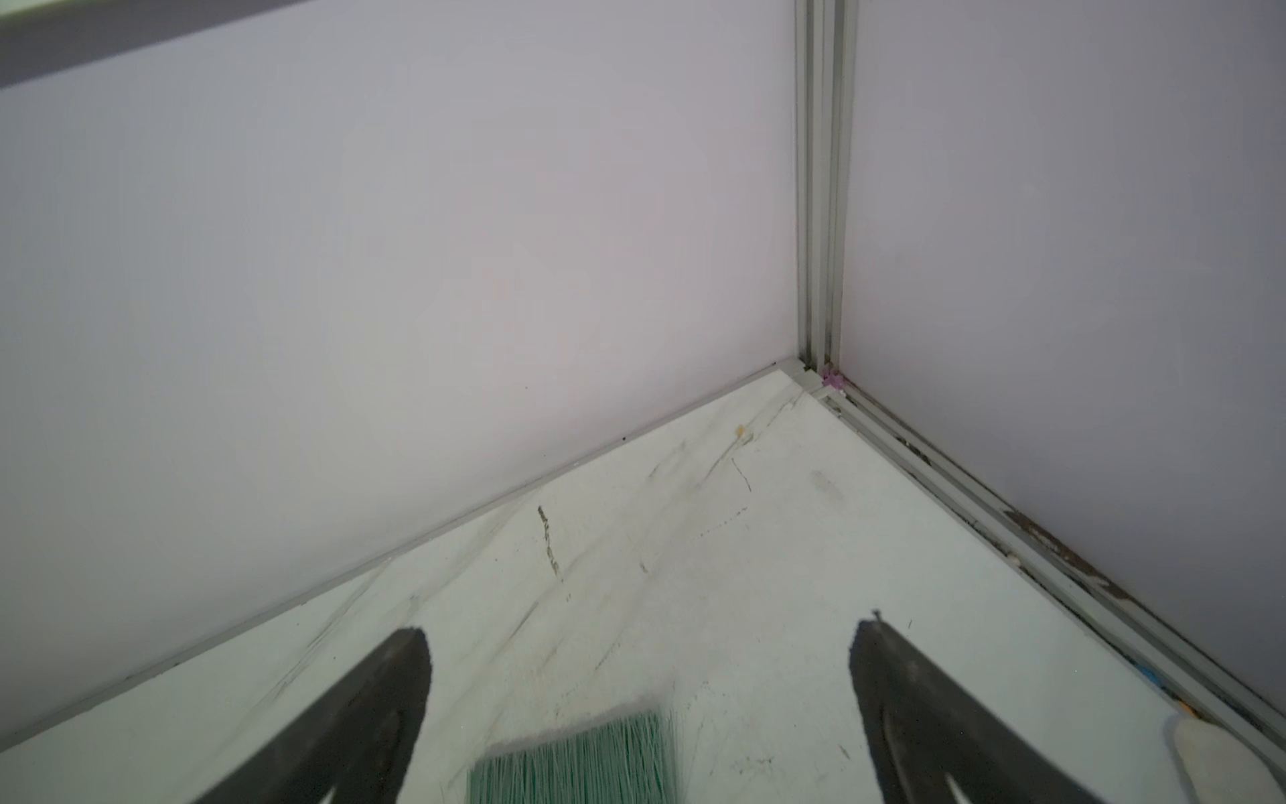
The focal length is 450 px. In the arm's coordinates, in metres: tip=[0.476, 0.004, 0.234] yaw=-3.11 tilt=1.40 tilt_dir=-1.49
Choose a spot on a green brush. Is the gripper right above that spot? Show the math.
Green brush: pixel (613, 763)
Spot straight below the gripper: below the picture
Offset right in the picture ~ -0.069 m
Offset up in the picture ~ 0.041 m
Picture right, in the arm's axes = (cos(yaw), sin(yaw)) = (cos(-3.11), sin(-3.11)) = (-1.000, -0.032)
Picture up, in the arm's axes = (-sin(yaw), cos(yaw)) = (0.032, -1.000)
Move = offset right * picture right + offset up * picture up = -0.069 * (-1.000, -0.032) + 0.041 * (0.032, -1.000) = (0.070, -0.039) m
New position = tip + move = (0.476, 0.004) + (0.070, -0.039) = (0.546, -0.035) m
Distance to move = sqrt(0.070**2 + (-0.039)**2) = 0.080 m
Lined up (within 0.02 m)? 0.080 >= 0.02, so no
